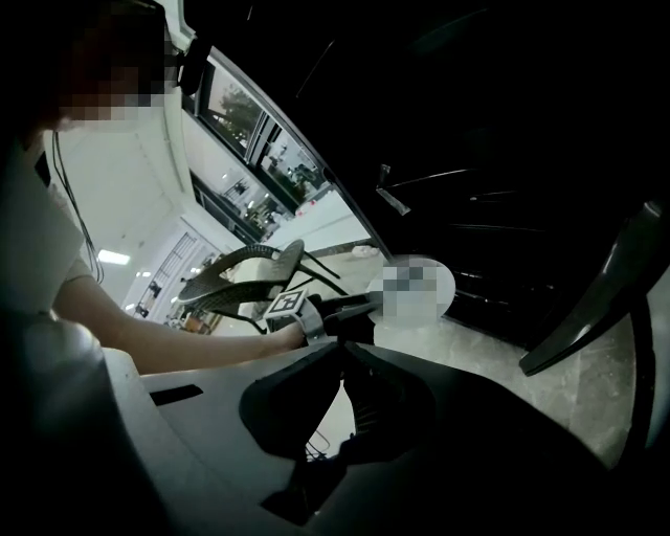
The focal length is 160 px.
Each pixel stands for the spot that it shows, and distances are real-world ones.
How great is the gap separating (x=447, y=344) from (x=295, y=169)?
145.6cm

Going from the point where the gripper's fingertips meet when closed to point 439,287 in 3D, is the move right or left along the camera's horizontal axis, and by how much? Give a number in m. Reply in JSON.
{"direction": "right", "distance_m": 0.154}

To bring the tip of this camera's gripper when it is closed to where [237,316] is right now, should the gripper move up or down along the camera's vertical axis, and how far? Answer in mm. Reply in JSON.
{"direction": "down", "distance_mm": 157}

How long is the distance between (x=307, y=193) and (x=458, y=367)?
5.002 ft

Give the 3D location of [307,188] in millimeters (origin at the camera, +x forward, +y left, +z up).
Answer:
(1311, 322, 668)

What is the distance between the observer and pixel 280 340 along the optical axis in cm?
19.3

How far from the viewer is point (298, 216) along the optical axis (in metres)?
1.27

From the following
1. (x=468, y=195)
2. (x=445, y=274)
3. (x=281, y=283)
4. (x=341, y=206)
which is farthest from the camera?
(x=341, y=206)

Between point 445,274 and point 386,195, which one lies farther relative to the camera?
point 386,195

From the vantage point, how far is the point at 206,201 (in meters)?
2.10

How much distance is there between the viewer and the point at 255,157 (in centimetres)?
104.6

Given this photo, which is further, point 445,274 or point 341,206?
point 341,206

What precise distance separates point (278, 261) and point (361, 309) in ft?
2.07

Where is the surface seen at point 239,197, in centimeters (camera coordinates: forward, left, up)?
(182.0, 140.4, 90.3)

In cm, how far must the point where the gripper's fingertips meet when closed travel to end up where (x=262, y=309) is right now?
52.8

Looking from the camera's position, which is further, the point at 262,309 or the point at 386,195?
the point at 262,309

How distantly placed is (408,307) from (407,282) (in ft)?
0.14

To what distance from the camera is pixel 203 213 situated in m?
2.37

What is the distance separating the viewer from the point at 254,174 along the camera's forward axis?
1199mm

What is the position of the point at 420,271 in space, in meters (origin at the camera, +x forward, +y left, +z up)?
(0.250, -0.127, -0.012)

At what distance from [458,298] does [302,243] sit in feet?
1.95

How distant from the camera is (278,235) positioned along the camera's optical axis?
161.2cm

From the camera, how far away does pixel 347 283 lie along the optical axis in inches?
37.57

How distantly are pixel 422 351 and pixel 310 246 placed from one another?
1.11 m

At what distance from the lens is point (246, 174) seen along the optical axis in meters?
1.27

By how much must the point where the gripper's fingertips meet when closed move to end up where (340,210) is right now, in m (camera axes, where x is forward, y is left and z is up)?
(0.744, 0.009, 0.348)

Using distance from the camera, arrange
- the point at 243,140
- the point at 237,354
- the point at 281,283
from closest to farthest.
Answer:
1. the point at 237,354
2. the point at 281,283
3. the point at 243,140
